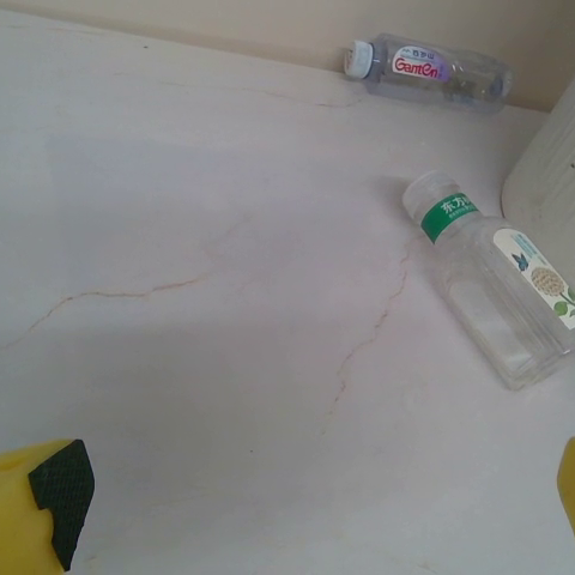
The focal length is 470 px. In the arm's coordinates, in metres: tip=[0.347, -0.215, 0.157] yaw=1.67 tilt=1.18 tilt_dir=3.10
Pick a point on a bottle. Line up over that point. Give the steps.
Bottle: at (401, 68)
Spot straight below the gripper: below the picture
Gap right in the picture ~ 0.113 m
Gap up in the picture ~ 0.422 m
Picture right, in the arm's axes = (cos(yaw), sin(yaw)) = (cos(1.67), sin(1.67)) = (-0.099, 0.995)
Picture up, in the arm's axes = (-sin(yaw), cos(yaw)) = (-0.995, -0.099)
Move = gap right * picture right + gap up * picture up = 0.113 * (-0.099, 0.995) + 0.422 * (-0.995, -0.099) = (-0.431, 0.071) m
Goal = tip + move = (0.347, -0.215) + (-0.431, 0.071) = (-0.084, -0.144) m
Distance to move = sqrt((-0.431)**2 + 0.071**2) = 0.437 m
Already lined up (within 0.02 m)? 0.437 >= 0.02, so no
